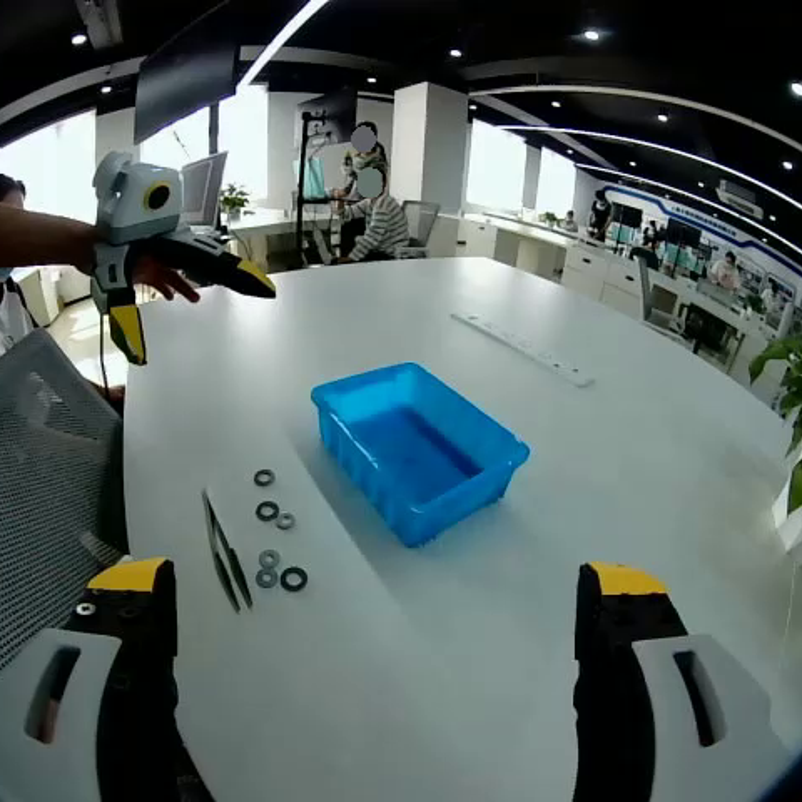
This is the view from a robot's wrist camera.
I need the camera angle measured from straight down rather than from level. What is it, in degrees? 56°
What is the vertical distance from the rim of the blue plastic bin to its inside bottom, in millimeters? 51 mm
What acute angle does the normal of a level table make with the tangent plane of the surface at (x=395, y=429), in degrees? 87°
